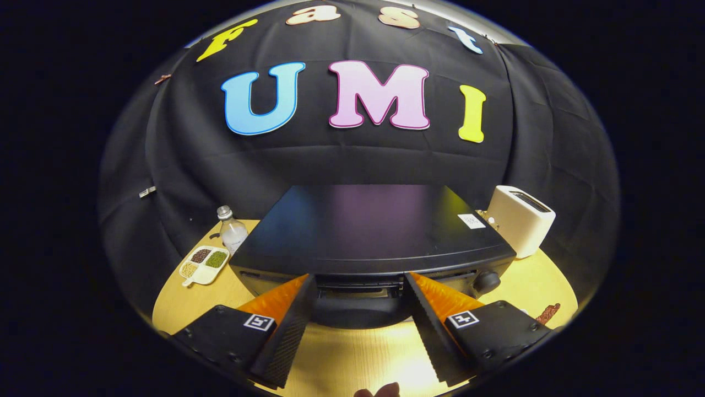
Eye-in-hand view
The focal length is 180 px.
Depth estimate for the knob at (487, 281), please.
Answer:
roughly 15.0 centimetres
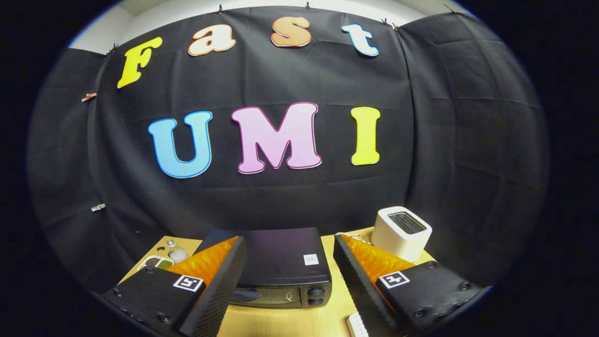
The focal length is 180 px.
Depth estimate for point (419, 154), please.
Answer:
roughly 86.9 centimetres
